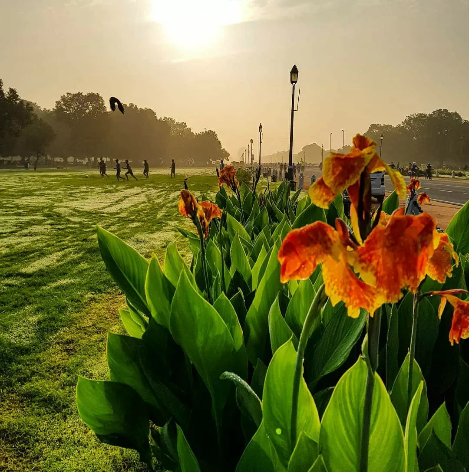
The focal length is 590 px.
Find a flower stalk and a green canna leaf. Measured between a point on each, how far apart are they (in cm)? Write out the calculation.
Flower stalk: pixel (302, 355), depth: about 103.4 cm
Green canna leaf: pixel (284, 404), depth: about 107.7 cm
Gap across the image: about 10.0 cm
Depth gap = 107.7 - 103.4 = 4.3 cm
Total distance = sqrt(gap across the image^2 + depth gap^2) = sqrt(10.0^2 + 4.3^2) = 10.9 cm
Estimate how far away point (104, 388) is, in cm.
117.2
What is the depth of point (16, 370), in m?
1.49
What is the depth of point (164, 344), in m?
1.19
